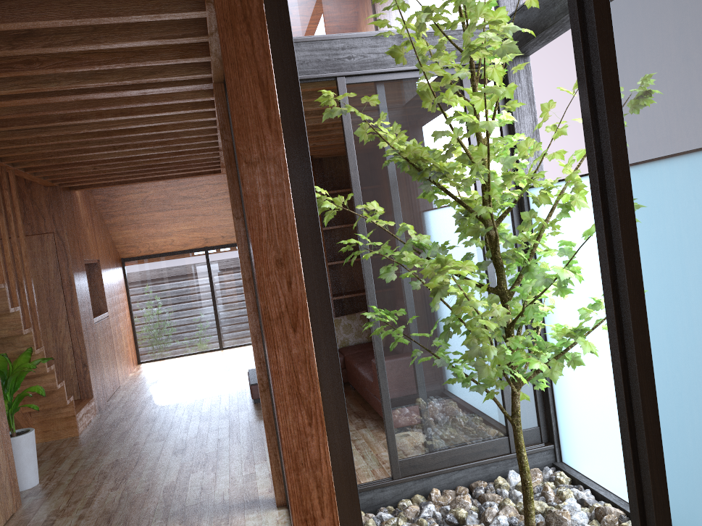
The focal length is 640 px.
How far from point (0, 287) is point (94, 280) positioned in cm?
352

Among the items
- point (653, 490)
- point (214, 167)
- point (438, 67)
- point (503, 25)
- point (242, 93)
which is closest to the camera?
point (242, 93)

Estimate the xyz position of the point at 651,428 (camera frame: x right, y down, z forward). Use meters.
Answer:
(0.75, 0.41, 1.58)

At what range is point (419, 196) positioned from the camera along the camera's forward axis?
9.04 feet

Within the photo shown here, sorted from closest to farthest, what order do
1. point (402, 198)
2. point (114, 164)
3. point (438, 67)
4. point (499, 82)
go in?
point (499, 82) → point (438, 67) → point (402, 198) → point (114, 164)

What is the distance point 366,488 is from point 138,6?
2649 millimetres

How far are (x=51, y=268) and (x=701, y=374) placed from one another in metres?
6.11

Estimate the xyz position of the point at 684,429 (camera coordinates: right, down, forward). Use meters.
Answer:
(0.86, 0.43, 1.62)

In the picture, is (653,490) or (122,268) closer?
(653,490)

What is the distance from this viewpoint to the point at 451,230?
145 inches

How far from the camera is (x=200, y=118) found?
4224 mm

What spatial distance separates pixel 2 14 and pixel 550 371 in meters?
2.43

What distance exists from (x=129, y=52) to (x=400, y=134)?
1.28m

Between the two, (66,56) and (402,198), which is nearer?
(66,56)

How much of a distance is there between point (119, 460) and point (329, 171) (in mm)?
3842

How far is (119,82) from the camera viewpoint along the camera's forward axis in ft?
10.3

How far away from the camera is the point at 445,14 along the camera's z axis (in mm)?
3653

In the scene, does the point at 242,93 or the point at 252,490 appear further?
the point at 252,490

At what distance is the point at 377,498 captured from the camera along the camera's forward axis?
141 inches

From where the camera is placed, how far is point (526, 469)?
2.66 m

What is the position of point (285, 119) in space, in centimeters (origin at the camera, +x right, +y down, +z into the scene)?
(-15, -32, 144)

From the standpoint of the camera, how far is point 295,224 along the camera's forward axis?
1.39m

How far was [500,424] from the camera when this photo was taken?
12.3ft
